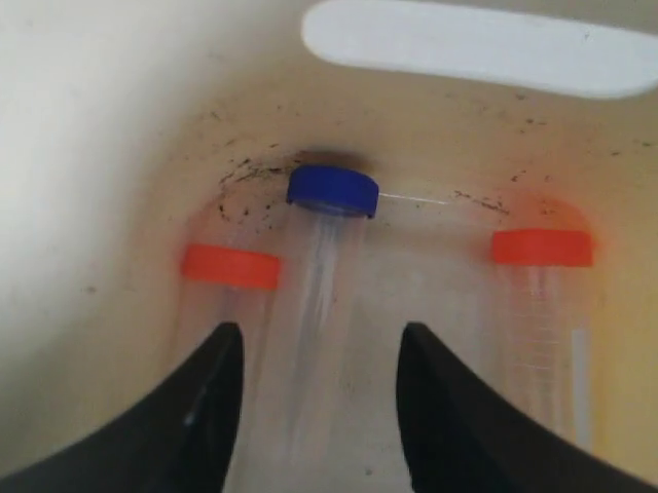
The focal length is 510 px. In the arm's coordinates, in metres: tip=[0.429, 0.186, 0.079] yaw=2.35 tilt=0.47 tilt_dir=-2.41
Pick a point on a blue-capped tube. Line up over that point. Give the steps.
Blue-capped tube: pixel (320, 258)
Where the gripper would land: (317, 330)
Offset right in the picture ≈ 0.001 m
Offset up in the picture ≈ 0.028 m
Picture right, in the arm's axes = (cos(yaw), sin(yaw)) = (cos(2.35), sin(2.35)) = (-0.703, 0.711)
Picture up, in the arm's axes = (-sin(yaw), cos(yaw)) = (-0.711, -0.703)
Move = offset right · picture right + offset up · picture up = 0.001 · (-0.703, 0.711) + 0.028 · (-0.711, -0.703) = (-0.021, -0.019) m
Goal = tip + move = (0.429, 0.186) + (-0.021, -0.019) = (0.408, 0.167) m
Length of the move = √((-0.021)² + (-0.019)²) = 0.028 m
Already lined up (within 0.02 m)? 0.028 ≥ 0.02, so no
